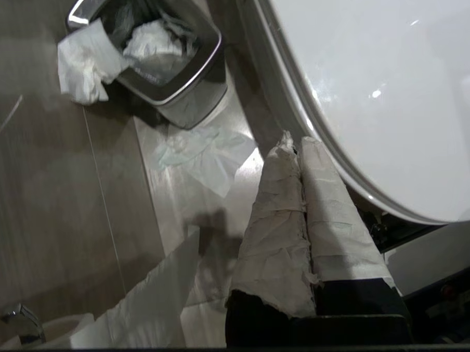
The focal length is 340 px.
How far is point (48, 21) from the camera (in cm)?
54.4
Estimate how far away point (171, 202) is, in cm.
87.4
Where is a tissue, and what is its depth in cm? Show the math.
Pixel: (91, 62)
Endpoints: (60, 87), (115, 47)
Size in pixels = sqrt((115 - 60)^2 + (87 - 47)^2) = 68 px
True size: about 10.6 cm
Distance from the camera = focal length * true size / size in pixels = 340 * 10.6 / 68 = 53.0 cm
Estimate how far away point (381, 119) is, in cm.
42.3
